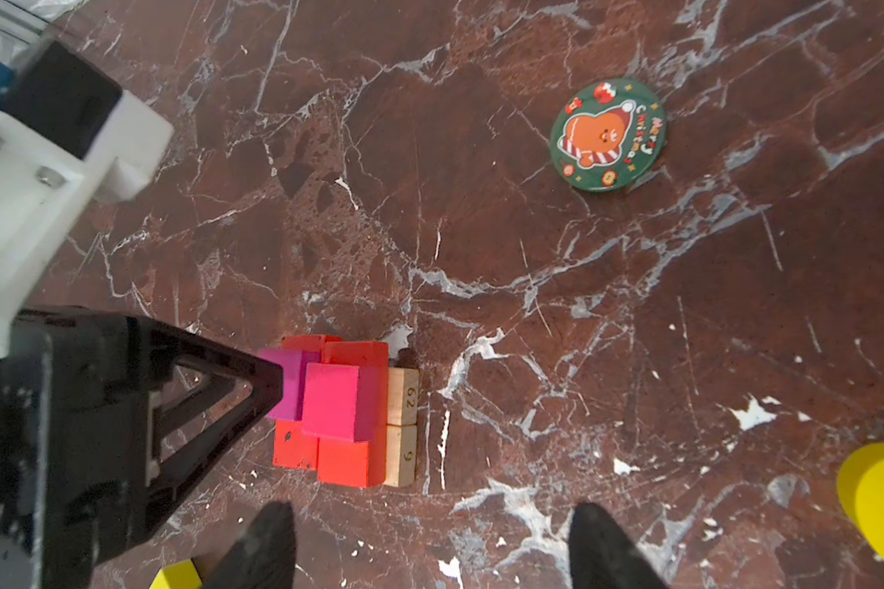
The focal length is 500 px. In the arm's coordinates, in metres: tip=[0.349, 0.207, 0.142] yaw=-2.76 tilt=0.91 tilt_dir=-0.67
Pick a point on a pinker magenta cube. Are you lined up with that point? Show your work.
Pinker magenta cube: at (342, 408)
Where the gripper would land if lowered straight down: (597, 456)
Error right in the image ≈ -0.095 m
Error up in the image ≈ 0.019 m
Image right, in the arm's axes = (cos(yaw), sin(yaw)) = (cos(-2.76), sin(-2.76)) = (-0.928, -0.372)
Image up, in the arm's axes = (-sin(yaw), cos(yaw)) = (0.372, -0.928)
Move = error right × image right + error up × image up = -0.095 × (-0.928, -0.372) + 0.019 × (0.372, -0.928) = (0.095, 0.018) m
New position = tip + move = (0.349, 0.207) + (0.095, 0.018) = (0.444, 0.225) m
Length of the move = √(0.095² + 0.018²) = 0.097 m
Lined up (within 0.02 m)? 0.097 ≥ 0.02, so no
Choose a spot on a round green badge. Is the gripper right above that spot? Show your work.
Round green badge: at (608, 131)
Where the gripper would land if lowered straight down: (597, 456)
Error right in the image ≈ 0.020 m
Error up in the image ≈ 0.126 m
Image right, in the arm's axes = (cos(yaw), sin(yaw)) = (cos(-2.76), sin(-2.76)) = (-0.928, -0.372)
Image up, in the arm's axes = (-sin(yaw), cos(yaw)) = (0.372, -0.928)
Move = error right × image right + error up × image up = 0.020 × (-0.928, -0.372) + 0.126 × (0.372, -0.928) = (0.028, -0.124) m
New position = tip + move = (0.349, 0.207) + (0.028, -0.124) = (0.377, 0.083) m
Length of the move = √(0.028² + (-0.124)²) = 0.127 m
Lined up (within 0.02 m)? 0.127 ≥ 0.02, so no
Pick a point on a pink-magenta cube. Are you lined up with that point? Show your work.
Pink-magenta cube: at (293, 361)
Where the gripper would land if lowered straight down: (597, 456)
Error right in the image ≈ -0.126 m
Error up in the image ≈ 0.038 m
Image right, in the arm's axes = (cos(yaw), sin(yaw)) = (cos(-2.76), sin(-2.76)) = (-0.928, -0.372)
Image up, in the arm's axes = (-sin(yaw), cos(yaw)) = (0.372, -0.928)
Move = error right × image right + error up × image up = -0.126 × (-0.928, -0.372) + 0.038 × (0.372, -0.928) = (0.131, 0.012) m
New position = tip + move = (0.349, 0.207) + (0.131, 0.012) = (0.480, 0.219) m
Length of the move = √(0.131² + 0.012²) = 0.132 m
Lined up (within 0.02 m)? 0.132 ≥ 0.02, so no
